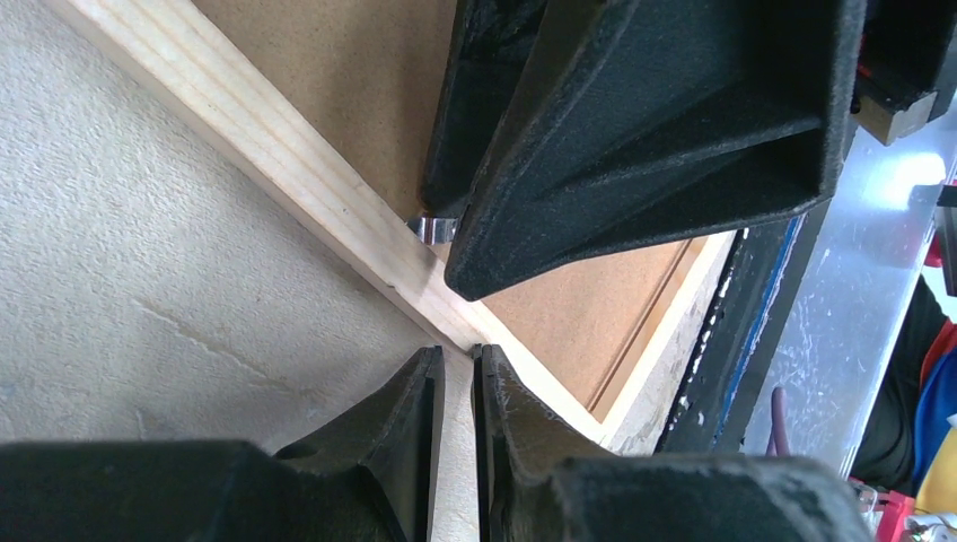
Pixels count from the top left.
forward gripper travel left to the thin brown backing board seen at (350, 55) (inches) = 1.3
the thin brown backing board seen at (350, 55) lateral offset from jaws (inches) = left by 1.0
